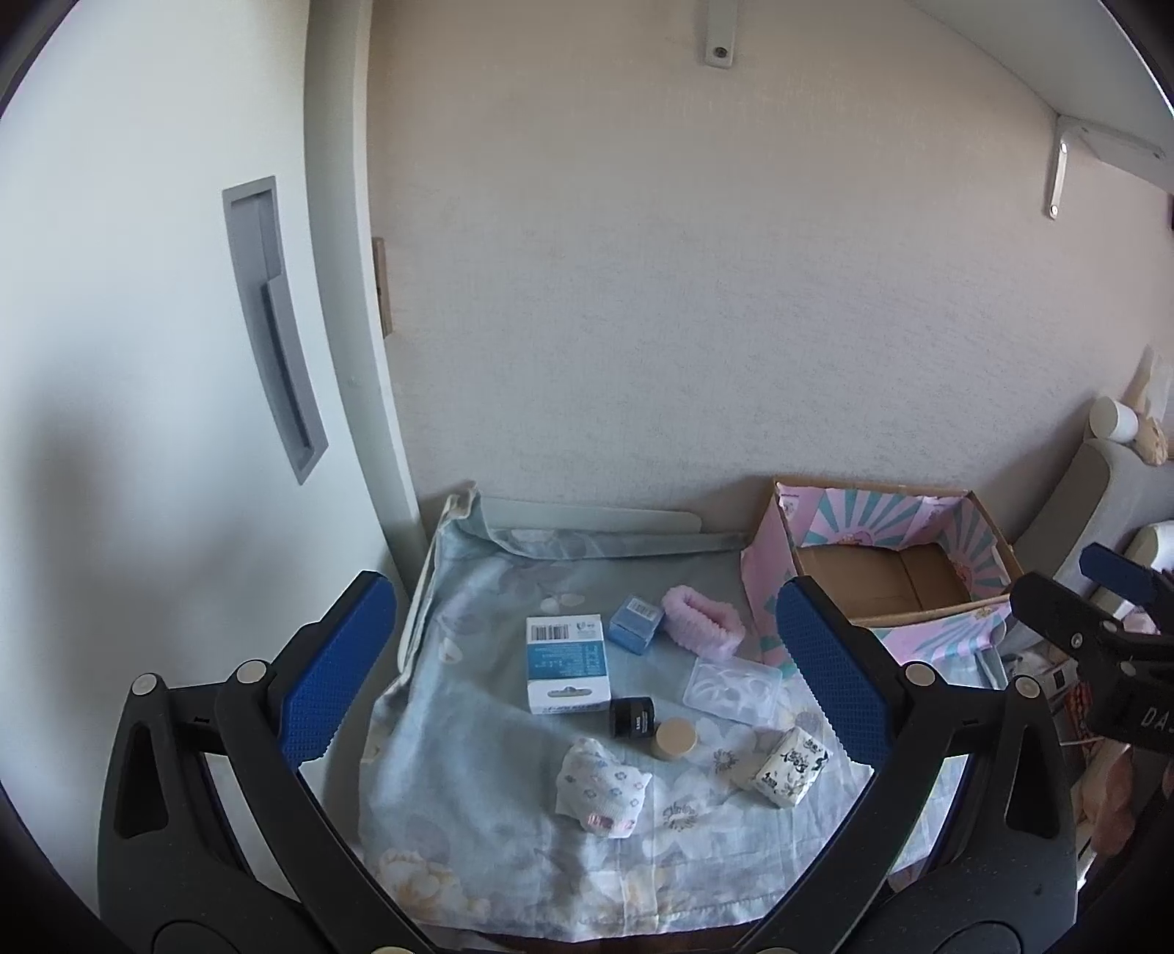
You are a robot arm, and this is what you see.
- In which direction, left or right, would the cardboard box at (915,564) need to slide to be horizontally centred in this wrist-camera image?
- Left.
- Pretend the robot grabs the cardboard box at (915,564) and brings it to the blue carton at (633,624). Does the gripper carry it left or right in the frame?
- Left.
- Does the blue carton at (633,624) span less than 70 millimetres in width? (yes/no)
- Yes.
